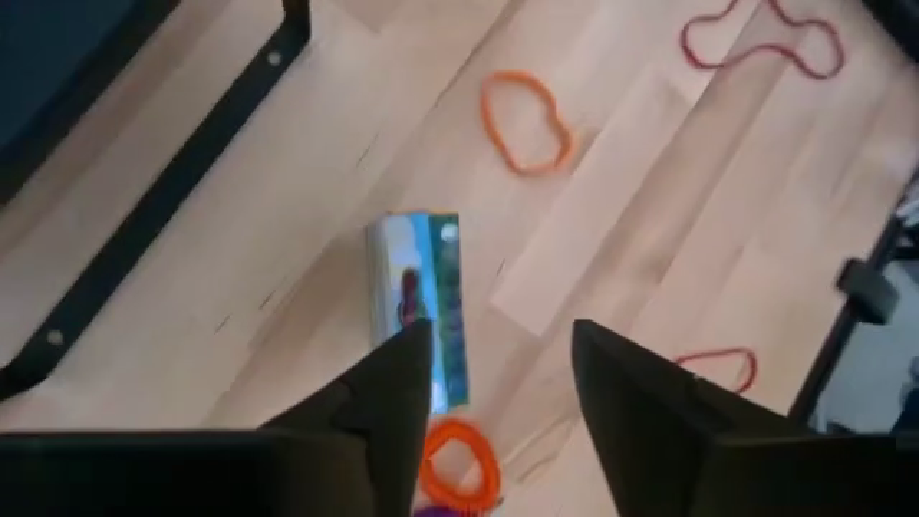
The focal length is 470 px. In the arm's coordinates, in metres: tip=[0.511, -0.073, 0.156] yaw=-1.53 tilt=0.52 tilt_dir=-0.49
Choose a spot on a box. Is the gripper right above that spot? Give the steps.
Box: at (424, 300)
Going straight down, the gripper lands at: (405, 323)
Error right in the image ≈ -0.008 m (as if seen from straight overhead; perspective puts the point's pixel right of the landing spot)
Error up in the image ≈ 0.011 m
Image right, in the arm's axes = (cos(yaw), sin(yaw)) = (cos(-1.53), sin(-1.53)) = (0.041, -0.999)
Image up, in the arm's axes = (-sin(yaw), cos(yaw)) = (0.999, 0.041)
Move = error right * image right + error up * image up = -0.008 * (0.041, -0.999) + 0.011 * (0.999, 0.041) = (0.011, 0.008) m
New position = tip + move = (0.511, -0.073) + (0.011, 0.008) = (0.522, -0.065) m
Length of the move = sqrt(0.011^2 + 0.008^2) = 0.014 m
Lined up (within 0.02 m)? 0.014 < 0.02, so yes
